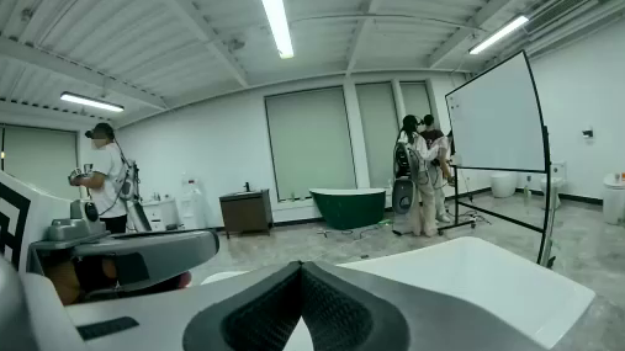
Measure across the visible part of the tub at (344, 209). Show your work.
True size ≈ 136.3 cm
Opposite edges: (320, 210), (384, 208)
Size in the image = sqrt((384 - 320)^2 + (210 - 208)^2) = 64 px
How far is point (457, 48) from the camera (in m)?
3.238
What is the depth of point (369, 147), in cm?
480.2
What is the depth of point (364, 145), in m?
4.743
